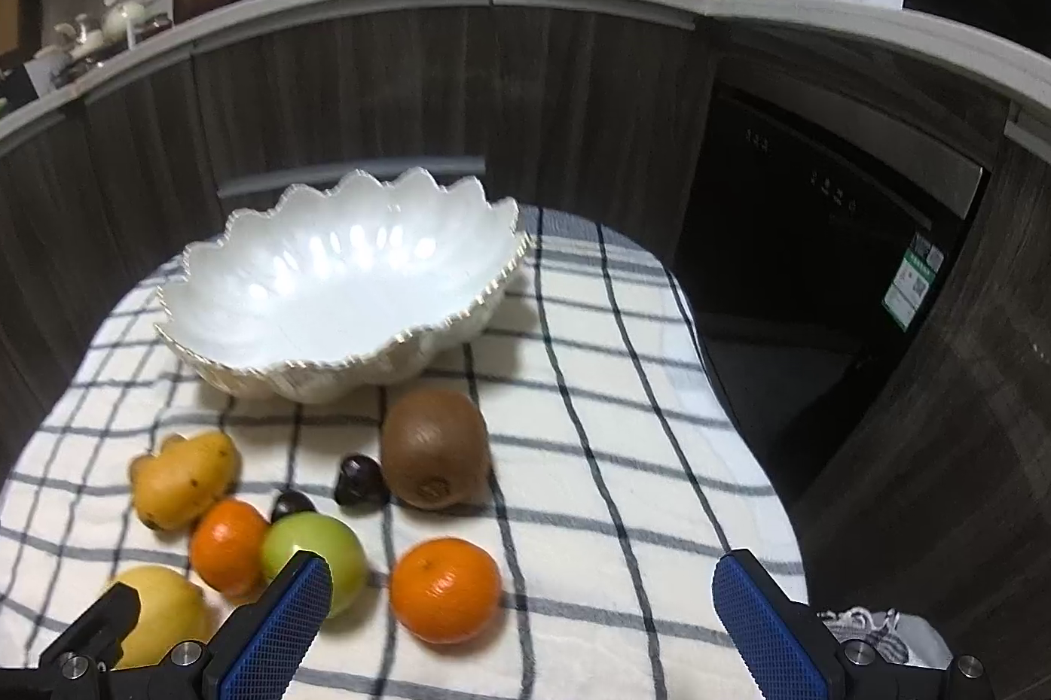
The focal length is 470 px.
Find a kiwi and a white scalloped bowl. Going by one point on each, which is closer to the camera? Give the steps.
Kiwi: at (432, 435), depth ≈ 21.4 cm
White scalloped bowl: at (340, 289), depth ≈ 36.0 cm
Compare the depths: 21.4 < 36.0
Closer to the camera: kiwi
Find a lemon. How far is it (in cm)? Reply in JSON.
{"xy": [173, 616], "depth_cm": 14.5}
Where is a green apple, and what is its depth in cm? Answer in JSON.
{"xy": [319, 534], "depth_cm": 17.8}
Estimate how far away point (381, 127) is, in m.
0.714
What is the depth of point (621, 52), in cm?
61.1
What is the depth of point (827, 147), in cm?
37.7
